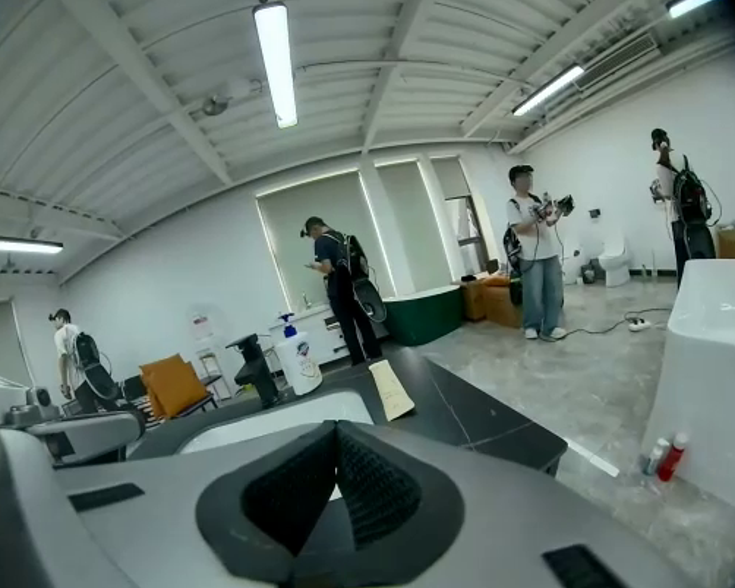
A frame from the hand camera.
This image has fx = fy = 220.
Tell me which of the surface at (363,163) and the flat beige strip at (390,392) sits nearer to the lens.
The flat beige strip at (390,392)
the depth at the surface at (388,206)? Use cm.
328.3 centimeters
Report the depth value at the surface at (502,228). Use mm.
3647 millimeters
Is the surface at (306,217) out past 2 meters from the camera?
Yes
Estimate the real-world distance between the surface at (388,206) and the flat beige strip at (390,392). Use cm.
325.5 centimeters
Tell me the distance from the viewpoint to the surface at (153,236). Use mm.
2357 millimeters
